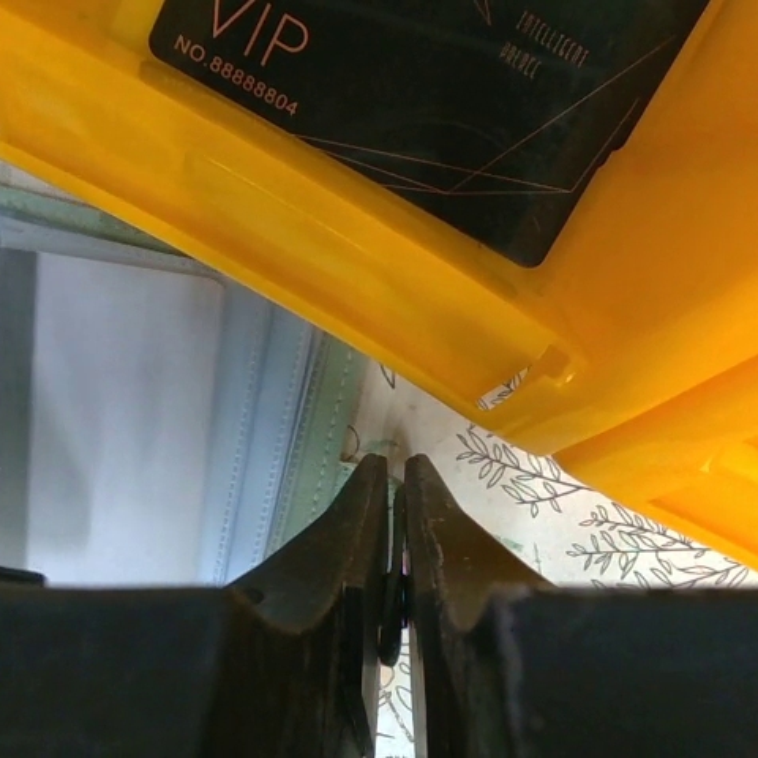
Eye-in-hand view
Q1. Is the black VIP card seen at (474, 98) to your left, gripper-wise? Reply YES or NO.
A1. NO

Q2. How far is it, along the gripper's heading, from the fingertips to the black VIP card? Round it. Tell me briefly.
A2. About 4 cm.

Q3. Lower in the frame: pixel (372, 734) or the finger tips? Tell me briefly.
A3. Pixel (372, 734) is lower in the frame.

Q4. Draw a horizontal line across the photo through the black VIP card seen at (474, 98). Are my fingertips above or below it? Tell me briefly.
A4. The fingertips appear below the black VIP card seen at (474, 98) in the photo.

